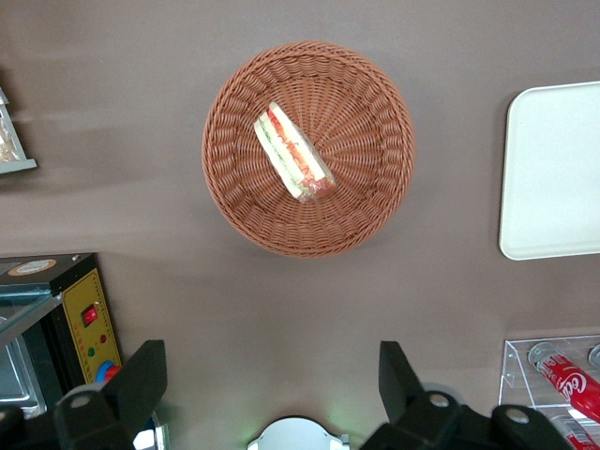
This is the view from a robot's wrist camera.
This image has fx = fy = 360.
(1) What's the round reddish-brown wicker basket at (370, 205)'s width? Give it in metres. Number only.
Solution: 0.293
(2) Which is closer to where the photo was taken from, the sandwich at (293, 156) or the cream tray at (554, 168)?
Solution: sandwich
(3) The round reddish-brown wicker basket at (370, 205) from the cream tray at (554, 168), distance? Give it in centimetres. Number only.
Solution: 29.1
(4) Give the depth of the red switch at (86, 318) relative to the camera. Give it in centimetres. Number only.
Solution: 56.0
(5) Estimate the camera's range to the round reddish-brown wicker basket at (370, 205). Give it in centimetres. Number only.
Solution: 54.8
